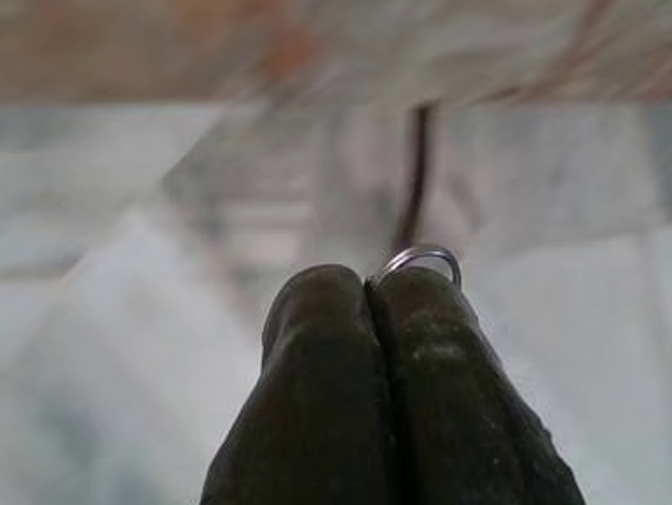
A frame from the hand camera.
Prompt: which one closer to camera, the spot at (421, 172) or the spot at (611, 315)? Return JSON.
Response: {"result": "spot at (421, 172)"}

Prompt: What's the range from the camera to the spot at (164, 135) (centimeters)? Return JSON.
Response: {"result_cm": 81.0}

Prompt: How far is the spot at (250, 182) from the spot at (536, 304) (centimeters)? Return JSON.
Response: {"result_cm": 35.7}

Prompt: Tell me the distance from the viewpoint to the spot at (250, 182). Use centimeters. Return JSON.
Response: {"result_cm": 80.4}

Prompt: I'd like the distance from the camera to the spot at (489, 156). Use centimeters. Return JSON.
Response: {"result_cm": 85.6}

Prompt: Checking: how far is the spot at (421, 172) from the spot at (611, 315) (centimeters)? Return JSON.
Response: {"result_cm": 30.9}

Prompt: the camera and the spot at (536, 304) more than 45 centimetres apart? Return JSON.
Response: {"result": true}

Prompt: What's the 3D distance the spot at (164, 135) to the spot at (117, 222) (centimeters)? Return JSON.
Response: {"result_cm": 12.0}

